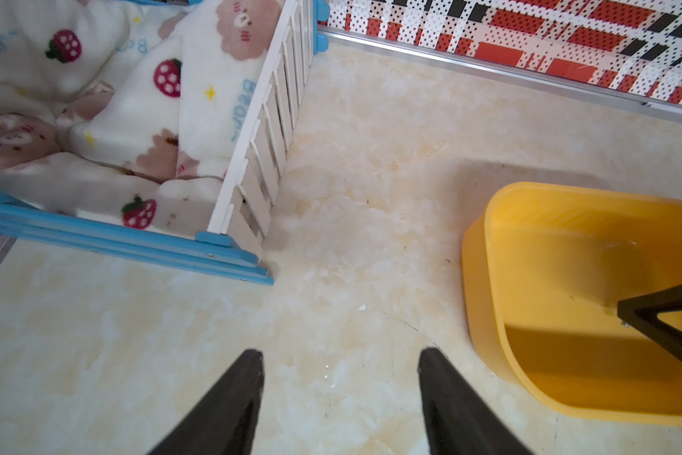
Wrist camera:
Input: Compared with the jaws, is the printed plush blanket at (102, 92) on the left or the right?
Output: left
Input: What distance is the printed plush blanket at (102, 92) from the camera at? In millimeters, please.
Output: 280
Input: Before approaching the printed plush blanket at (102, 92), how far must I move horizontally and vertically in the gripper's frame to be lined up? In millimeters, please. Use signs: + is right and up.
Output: (-247, 67)
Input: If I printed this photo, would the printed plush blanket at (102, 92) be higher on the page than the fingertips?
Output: yes
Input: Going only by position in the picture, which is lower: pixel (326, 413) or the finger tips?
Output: pixel (326, 413)
